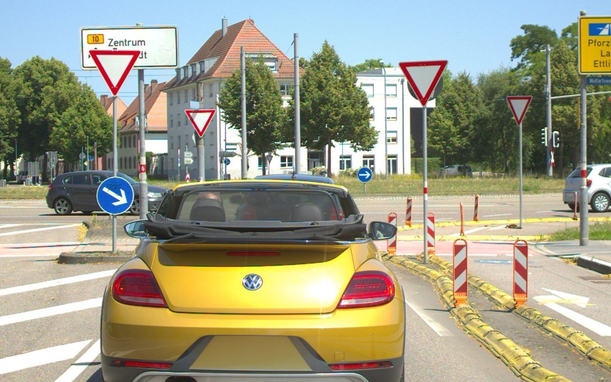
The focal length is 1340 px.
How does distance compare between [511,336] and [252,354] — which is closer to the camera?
[252,354]

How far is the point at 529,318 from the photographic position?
14.0m

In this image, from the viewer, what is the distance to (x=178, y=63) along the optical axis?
25560 millimetres

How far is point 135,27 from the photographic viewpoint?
25.4 metres

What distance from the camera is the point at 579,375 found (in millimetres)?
10108

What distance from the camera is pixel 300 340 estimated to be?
714 centimetres

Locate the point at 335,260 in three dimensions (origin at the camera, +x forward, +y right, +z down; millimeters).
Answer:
(7495, 170, 389)

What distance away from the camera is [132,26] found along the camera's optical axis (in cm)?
2544

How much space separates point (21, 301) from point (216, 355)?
8786mm

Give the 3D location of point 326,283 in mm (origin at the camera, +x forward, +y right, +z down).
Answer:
(7381, 118, 509)

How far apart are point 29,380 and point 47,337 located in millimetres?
2495

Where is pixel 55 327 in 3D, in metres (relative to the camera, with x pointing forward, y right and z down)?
(12.86, -2.40, 1.29)

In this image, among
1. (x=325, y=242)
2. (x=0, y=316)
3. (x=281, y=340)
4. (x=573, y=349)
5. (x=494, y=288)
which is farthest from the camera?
(x=494, y=288)

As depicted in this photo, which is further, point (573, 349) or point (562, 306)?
point (562, 306)

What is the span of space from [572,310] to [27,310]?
234 inches

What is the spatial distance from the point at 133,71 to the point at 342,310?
1446 cm

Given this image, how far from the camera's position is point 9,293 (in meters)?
16.6

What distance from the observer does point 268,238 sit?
7.62 metres

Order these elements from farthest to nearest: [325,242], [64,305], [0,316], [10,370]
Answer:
[64,305]
[0,316]
[10,370]
[325,242]

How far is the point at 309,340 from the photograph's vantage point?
7143mm

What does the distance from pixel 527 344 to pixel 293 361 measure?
505 cm

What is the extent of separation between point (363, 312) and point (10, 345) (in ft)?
16.7

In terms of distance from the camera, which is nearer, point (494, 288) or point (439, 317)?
point (439, 317)
